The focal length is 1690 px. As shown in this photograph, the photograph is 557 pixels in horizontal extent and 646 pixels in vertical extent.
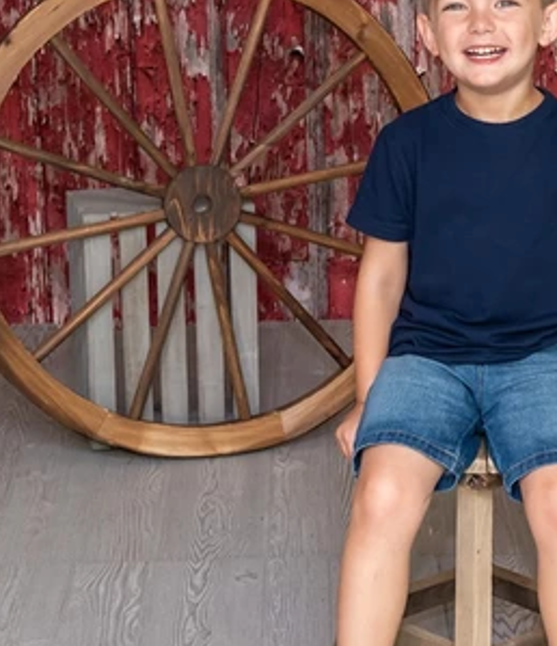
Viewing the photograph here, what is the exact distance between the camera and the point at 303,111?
299 cm

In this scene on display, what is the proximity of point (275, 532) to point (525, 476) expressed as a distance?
0.77 m

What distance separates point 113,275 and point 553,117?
1163 mm

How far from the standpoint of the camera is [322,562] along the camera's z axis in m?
2.51

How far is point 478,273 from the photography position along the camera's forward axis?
2.06 metres

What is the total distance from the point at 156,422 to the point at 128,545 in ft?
1.62

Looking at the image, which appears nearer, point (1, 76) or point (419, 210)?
point (419, 210)

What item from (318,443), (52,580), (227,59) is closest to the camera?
(52,580)

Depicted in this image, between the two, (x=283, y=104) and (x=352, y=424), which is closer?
(x=352, y=424)

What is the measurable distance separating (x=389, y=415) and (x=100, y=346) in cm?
116

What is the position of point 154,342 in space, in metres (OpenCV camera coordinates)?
(-0.22, 0.03, 2.98)

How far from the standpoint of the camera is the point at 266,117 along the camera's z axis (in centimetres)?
356

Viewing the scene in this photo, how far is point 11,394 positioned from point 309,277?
0.75m

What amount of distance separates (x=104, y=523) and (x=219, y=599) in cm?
35

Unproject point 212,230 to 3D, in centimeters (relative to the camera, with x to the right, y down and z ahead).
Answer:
(-12, -16, 298)

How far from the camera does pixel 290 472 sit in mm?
2891

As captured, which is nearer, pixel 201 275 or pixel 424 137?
pixel 424 137

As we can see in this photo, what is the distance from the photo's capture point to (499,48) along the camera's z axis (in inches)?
79.1

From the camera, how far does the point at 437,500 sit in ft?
8.91

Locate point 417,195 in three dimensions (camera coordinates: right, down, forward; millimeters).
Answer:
(173, -158, 2093)

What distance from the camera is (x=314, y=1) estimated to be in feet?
9.51

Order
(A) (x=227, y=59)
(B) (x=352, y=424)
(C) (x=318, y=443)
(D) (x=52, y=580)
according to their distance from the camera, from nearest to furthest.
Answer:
(B) (x=352, y=424)
(D) (x=52, y=580)
(C) (x=318, y=443)
(A) (x=227, y=59)

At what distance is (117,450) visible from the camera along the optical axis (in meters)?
3.01
